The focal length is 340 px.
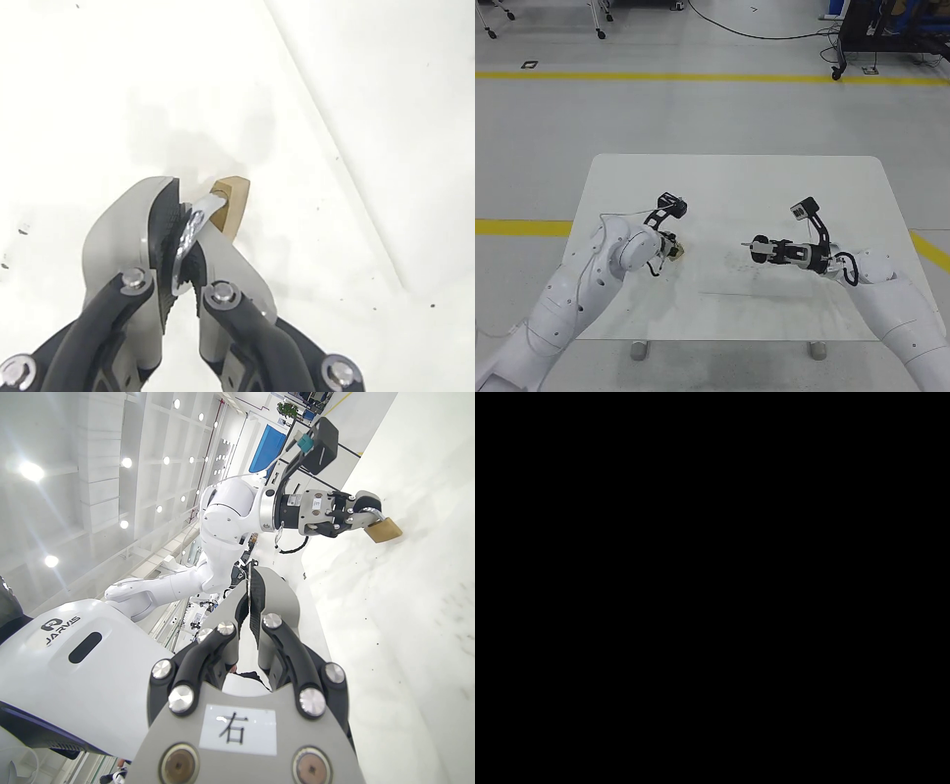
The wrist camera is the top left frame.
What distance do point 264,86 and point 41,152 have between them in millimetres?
110

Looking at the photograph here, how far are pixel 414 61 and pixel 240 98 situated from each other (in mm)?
79

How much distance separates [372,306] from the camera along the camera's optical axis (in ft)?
0.641

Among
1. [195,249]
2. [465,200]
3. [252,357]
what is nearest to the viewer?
[252,357]

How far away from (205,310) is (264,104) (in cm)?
10.4

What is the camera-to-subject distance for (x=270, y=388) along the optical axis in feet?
0.217

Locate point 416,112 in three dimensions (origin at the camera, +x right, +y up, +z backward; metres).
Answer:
(0.083, 0.038, -0.167)

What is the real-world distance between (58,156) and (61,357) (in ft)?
0.367

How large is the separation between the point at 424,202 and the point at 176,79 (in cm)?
13.6

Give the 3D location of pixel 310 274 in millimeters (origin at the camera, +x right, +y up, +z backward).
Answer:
(39, -42, -185)

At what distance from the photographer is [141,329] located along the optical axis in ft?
0.280

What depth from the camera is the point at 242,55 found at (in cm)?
15.1

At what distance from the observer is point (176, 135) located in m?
0.156

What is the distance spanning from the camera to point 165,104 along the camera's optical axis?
0.152 m

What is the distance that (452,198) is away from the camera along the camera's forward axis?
0.596 ft

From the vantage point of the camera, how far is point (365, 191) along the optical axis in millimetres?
175

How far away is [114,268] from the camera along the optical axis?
0.088 metres

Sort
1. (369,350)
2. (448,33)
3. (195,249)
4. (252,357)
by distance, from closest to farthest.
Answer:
(252,357), (195,249), (448,33), (369,350)

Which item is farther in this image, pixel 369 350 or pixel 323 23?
pixel 369 350

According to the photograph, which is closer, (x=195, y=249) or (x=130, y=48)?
(x=195, y=249)

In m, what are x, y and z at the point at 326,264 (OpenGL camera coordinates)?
(0.047, -0.036, -0.184)

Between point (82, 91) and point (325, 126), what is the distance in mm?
114

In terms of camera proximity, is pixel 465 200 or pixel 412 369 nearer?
pixel 465 200
